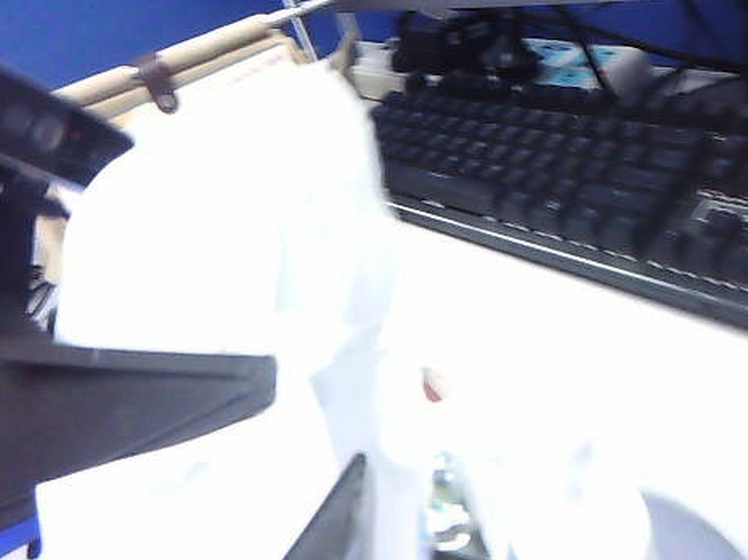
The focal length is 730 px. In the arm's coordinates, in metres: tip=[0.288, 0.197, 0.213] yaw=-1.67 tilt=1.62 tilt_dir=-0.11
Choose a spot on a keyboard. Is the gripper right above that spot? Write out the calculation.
Keyboard: at (650, 212)
Where the gripper would land: below the picture
Offset right in the picture ≈ 0.069 m
Offset up in the picture ≈ 0.259 m
Picture right, in the arm's axes = (cos(yaw), sin(yaw)) = (cos(-1.67), sin(-1.67)) = (-0.099, -0.995)
Picture up, in the arm's axes = (-sin(yaw), cos(yaw)) = (0.995, -0.099)
Move = offset right × picture right + offset up × picture up = 0.069 × (-0.099, -0.995) + 0.259 × (0.995, -0.099) = (0.251, -0.094) m
New position = tip + move = (0.288, 0.197) + (0.251, -0.094) = (0.539, 0.103) m
Distance to move = √(0.251² + (-0.094)²) = 0.268 m
Lined up (within 0.02 m)? 0.268 ≥ 0.02, so no
